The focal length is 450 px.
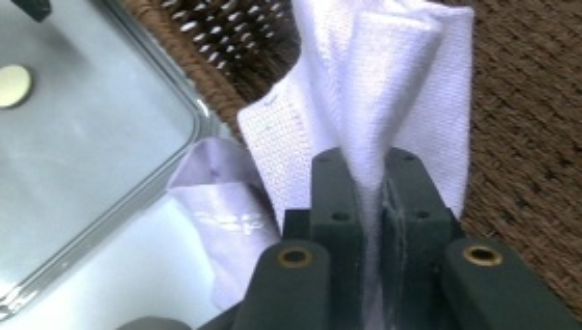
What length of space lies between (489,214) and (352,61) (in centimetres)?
19.3

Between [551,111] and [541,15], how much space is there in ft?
0.228

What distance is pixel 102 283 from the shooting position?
294 millimetres

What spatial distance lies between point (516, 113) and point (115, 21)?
0.979 feet

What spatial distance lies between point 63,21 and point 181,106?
135mm

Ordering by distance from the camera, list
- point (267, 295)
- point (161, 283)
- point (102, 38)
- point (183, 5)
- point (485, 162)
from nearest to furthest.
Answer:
1. point (267, 295)
2. point (183, 5)
3. point (485, 162)
4. point (161, 283)
5. point (102, 38)

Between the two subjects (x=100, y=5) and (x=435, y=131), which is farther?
(x=100, y=5)

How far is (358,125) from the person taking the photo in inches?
3.91

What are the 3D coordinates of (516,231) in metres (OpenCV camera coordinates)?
(0.130, 0.038, 0.250)

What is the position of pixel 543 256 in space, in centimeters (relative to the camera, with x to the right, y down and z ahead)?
(14.2, 5.1, 24.3)

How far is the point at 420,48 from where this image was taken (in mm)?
95

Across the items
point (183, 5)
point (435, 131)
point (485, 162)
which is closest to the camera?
point (435, 131)

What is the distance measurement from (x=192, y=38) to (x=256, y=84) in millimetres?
64

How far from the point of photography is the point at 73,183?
0.320 meters

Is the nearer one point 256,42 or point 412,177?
point 412,177

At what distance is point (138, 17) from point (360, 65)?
0.460ft

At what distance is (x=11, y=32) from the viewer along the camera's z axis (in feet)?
1.228

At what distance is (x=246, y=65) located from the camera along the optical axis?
310mm

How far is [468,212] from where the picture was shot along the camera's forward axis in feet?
0.848

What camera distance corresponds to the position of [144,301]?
0.935 ft

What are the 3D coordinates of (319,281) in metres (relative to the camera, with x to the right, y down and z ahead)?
(0.004, 0.017, 0.065)

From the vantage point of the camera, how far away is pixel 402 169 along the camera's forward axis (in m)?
0.096

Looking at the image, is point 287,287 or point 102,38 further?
point 102,38
